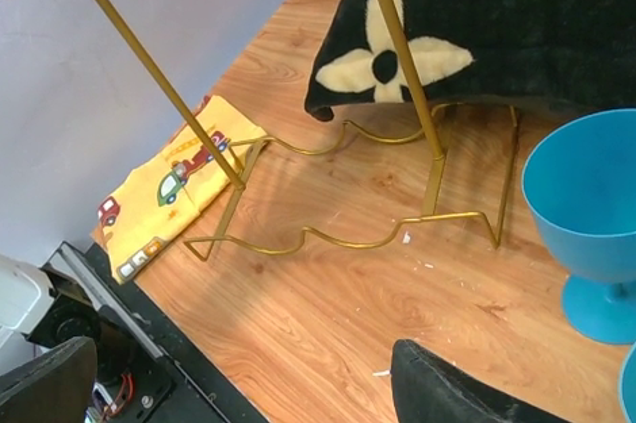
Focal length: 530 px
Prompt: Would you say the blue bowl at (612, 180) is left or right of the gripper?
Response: Right.

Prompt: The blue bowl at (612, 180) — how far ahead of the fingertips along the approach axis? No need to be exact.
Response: 7 inches.

